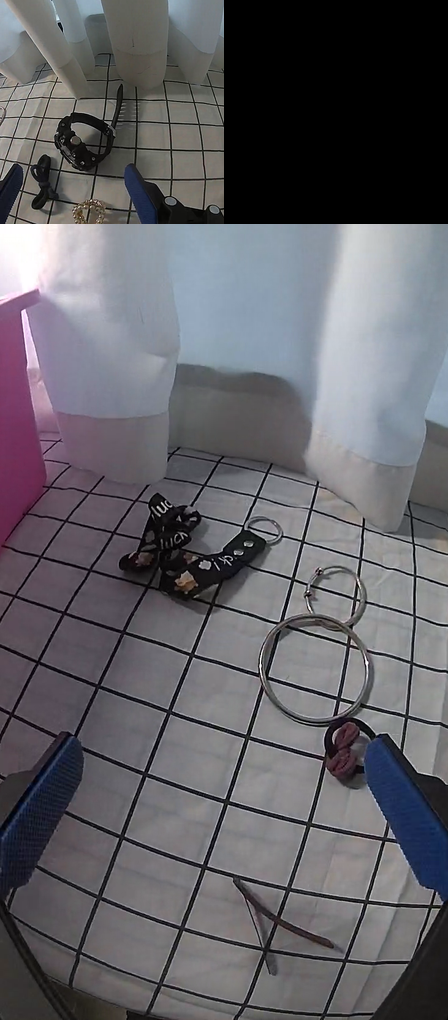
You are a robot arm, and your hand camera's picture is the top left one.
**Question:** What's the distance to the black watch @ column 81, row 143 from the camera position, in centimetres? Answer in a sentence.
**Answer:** The estimated depth of the black watch @ column 81, row 143 from the camera is 16.3 cm.

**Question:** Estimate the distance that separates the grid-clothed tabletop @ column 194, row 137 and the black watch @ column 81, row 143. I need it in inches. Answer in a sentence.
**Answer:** In the real scene, the grid-clothed tabletop @ column 194, row 137 and the black watch @ column 81, row 143 are separated by 6.0 in, point to point.

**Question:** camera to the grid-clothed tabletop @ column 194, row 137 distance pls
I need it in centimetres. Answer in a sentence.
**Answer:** In this image, the depth of the grid-clothed tabletop @ column 194, row 137 is roughly 20.7 cm.

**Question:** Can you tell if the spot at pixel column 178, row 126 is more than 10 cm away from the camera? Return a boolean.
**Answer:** True

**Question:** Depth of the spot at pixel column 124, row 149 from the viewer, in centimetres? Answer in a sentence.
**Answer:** From the viewpoint of this photo, the spot at pixel column 124, row 149 is 20.7 cm away.

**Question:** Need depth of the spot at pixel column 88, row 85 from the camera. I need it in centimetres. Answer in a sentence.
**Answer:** The spot at pixel column 88, row 85 sits 25.4 cm from the camera.

